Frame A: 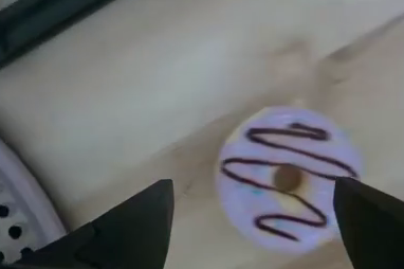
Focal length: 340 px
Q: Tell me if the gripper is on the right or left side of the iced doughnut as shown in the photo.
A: left
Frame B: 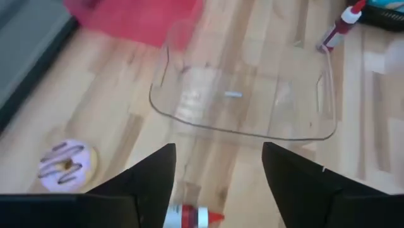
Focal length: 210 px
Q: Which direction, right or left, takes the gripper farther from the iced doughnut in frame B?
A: right
